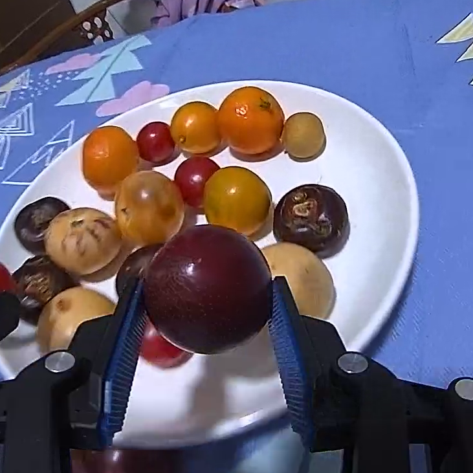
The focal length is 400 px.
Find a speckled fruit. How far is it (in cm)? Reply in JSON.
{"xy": [207, 281], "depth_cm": 10.4}
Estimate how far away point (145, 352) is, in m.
0.168
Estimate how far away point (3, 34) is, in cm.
104.2
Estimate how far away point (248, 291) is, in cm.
10.7
